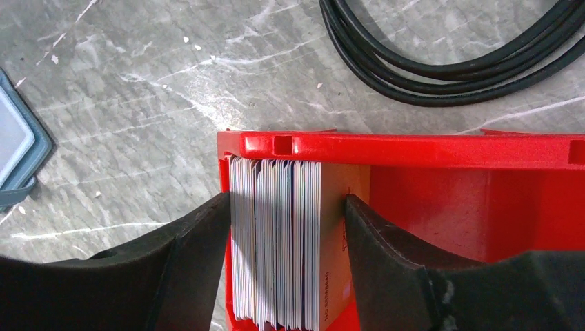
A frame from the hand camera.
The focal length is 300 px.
[request] Lateral offset, tool tip to the red plastic bin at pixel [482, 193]? In centimeters, please. A rough figure will do.
[reply] 10cm right
